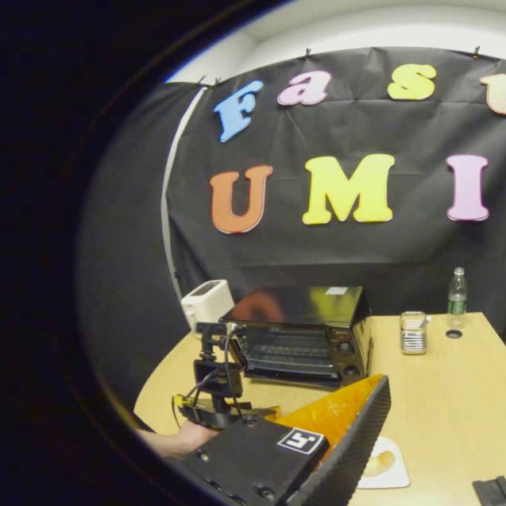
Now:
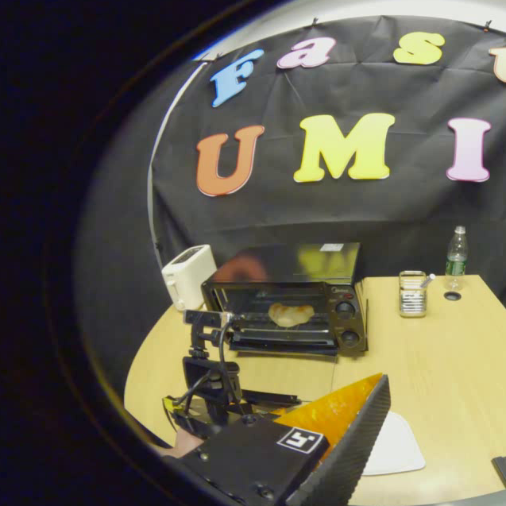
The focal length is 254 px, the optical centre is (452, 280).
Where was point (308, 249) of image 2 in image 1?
[317, 290]
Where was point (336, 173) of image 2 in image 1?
[342, 216]
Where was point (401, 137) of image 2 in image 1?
[402, 178]
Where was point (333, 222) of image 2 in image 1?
[342, 263]
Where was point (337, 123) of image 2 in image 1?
[340, 165]
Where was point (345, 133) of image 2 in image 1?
[348, 176]
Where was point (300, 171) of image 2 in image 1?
[308, 213]
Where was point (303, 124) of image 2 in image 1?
[308, 165]
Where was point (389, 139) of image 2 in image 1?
[390, 181]
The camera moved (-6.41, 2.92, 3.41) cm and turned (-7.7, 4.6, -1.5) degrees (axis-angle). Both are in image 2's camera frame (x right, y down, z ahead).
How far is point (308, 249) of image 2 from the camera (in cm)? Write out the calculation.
Match in image 1: (317, 290)
Lens distortion: too large to triangulate
Depth ≈ 54.7 cm
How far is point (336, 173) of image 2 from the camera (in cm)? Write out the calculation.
Match in image 1: (342, 216)
Lens distortion: too large to triangulate
Depth ≈ 77.6 cm
